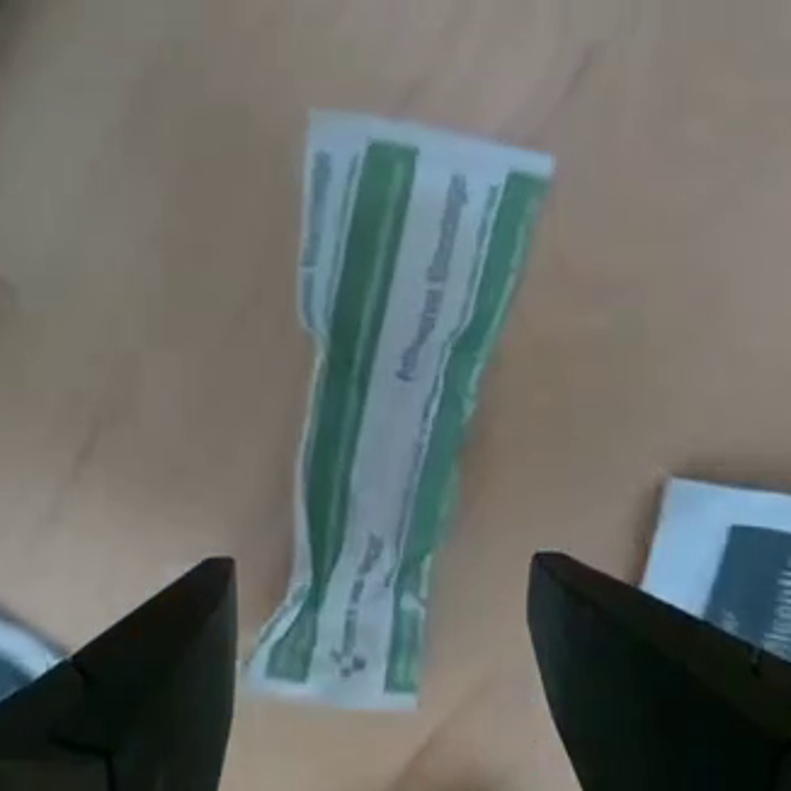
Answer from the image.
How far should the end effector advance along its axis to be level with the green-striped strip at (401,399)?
That'd be 0.4 inches.
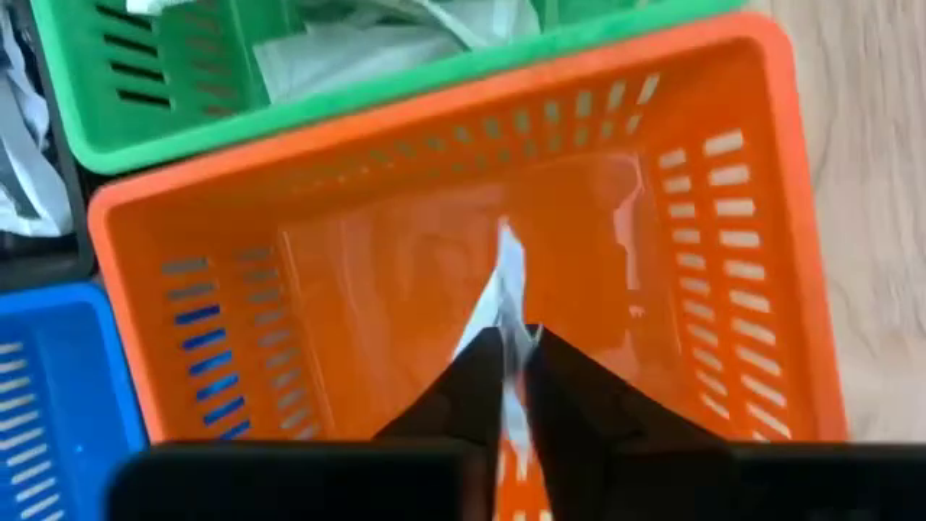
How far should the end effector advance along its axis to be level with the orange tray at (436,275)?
That'd be 1.9 inches.
